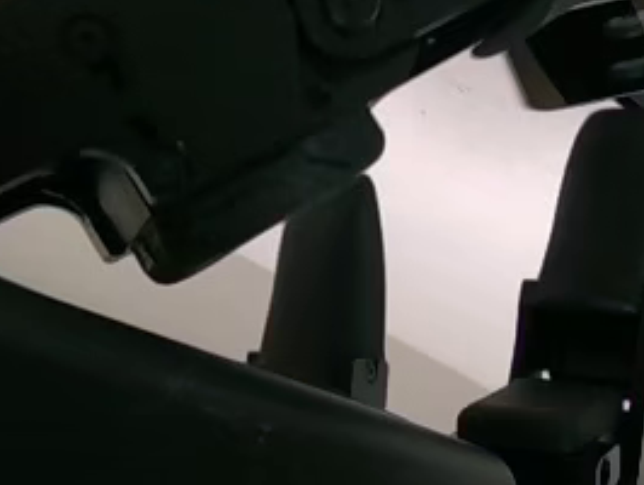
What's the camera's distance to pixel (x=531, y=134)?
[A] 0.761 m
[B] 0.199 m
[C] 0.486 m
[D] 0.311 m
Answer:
[D] 0.311 m
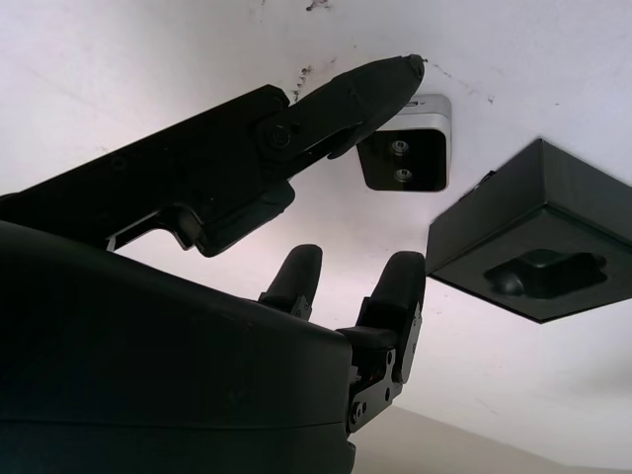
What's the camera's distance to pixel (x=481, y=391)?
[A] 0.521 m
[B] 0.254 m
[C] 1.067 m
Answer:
[A] 0.521 m
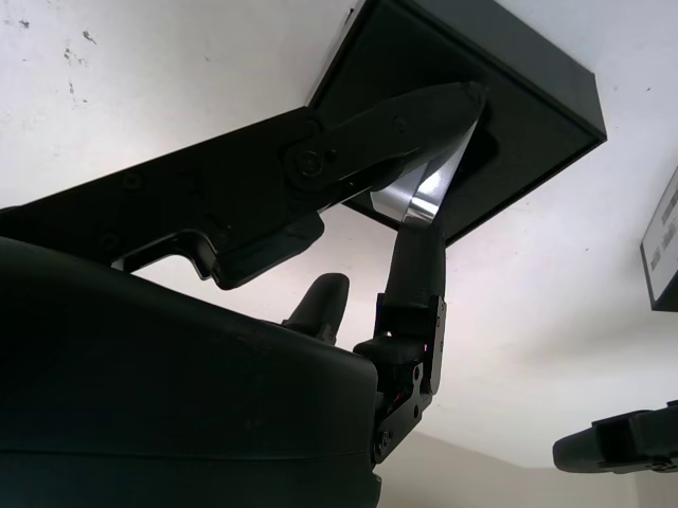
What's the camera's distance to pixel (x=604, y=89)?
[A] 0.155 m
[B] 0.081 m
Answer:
[A] 0.155 m
